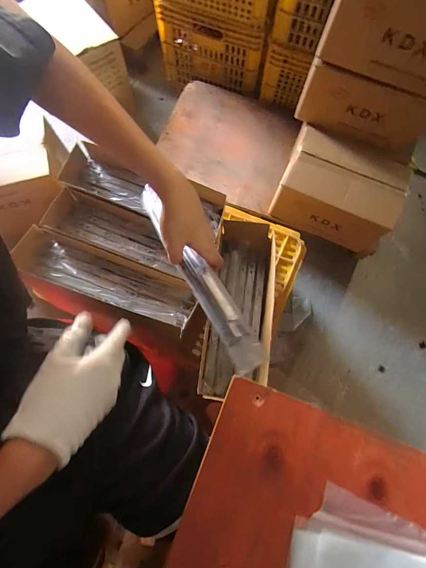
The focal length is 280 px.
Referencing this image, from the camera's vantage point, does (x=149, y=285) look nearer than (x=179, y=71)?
Yes

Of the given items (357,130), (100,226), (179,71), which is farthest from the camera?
(179,71)

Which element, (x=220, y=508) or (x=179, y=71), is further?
(x=179, y=71)

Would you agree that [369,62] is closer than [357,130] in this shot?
Yes

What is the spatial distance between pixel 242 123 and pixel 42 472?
111.0 cm

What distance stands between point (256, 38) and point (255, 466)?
115.0 cm

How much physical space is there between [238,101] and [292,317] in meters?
0.816

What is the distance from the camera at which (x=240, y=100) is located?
3.378ft

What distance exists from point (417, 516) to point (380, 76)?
0.779 meters

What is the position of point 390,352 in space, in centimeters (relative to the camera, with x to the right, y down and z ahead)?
(59.3, 22.9, 92.8)

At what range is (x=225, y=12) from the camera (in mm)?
870

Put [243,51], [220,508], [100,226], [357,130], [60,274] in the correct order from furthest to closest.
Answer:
1. [243,51]
2. [357,130]
3. [100,226]
4. [60,274]
5. [220,508]

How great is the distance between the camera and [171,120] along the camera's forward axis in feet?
3.419

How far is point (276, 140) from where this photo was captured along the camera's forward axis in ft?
3.220

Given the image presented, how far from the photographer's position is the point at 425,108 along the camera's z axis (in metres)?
0.642

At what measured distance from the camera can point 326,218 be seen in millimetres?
809

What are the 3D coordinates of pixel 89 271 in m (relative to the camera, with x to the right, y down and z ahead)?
(-0.237, -0.025, 0.532)

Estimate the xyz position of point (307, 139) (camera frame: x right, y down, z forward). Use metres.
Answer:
(0.272, -0.417, 0.799)

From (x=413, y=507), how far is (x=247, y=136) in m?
1.053

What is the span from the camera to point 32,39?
0.797 ft

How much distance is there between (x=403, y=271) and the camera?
102.1cm

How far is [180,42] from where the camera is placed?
103.1 cm

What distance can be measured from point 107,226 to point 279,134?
741 millimetres
